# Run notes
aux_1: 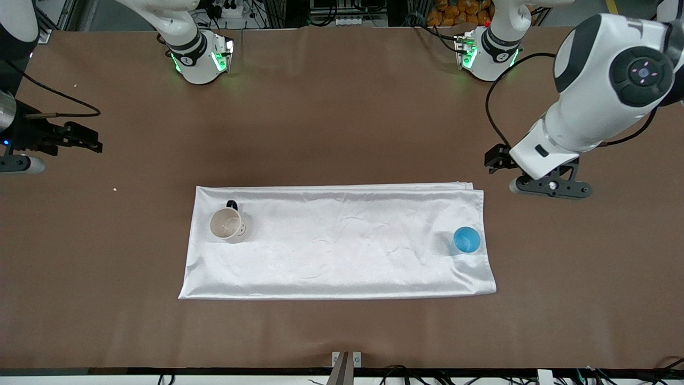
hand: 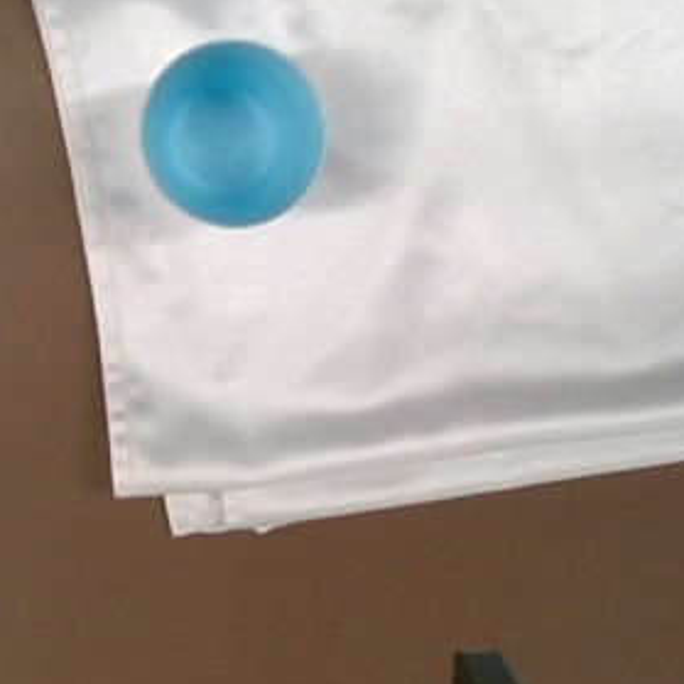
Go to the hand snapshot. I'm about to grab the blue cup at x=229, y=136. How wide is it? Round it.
7 centimetres.

